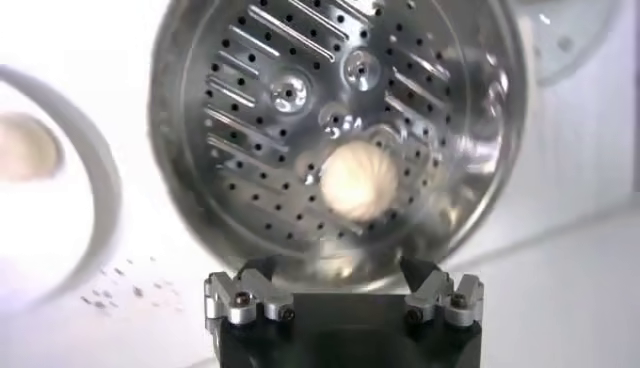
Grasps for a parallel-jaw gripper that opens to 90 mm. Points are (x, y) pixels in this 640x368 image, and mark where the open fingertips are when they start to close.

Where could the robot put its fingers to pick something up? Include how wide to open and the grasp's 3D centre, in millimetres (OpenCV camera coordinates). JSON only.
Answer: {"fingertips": [[328, 213], [386, 144]], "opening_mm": 90, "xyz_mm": [33, -6, 327]}

